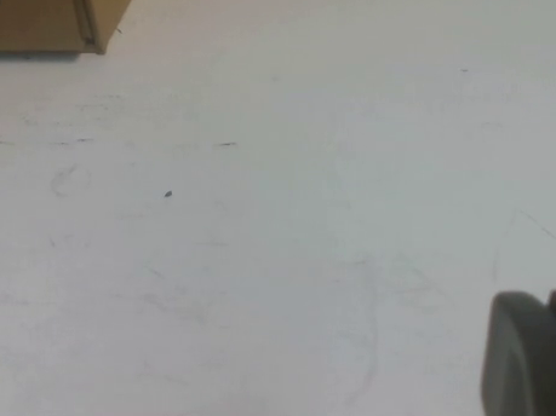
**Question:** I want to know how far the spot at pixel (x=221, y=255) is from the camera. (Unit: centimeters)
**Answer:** 31.5 cm

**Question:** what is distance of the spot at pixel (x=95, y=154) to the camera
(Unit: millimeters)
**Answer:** 377 mm

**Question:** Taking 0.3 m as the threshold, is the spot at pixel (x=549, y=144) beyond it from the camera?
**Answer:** yes

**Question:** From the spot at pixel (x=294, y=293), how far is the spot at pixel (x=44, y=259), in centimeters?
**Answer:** 11.3 cm

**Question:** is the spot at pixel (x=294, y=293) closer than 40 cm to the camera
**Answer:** yes

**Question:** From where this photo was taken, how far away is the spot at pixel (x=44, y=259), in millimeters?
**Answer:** 320 mm

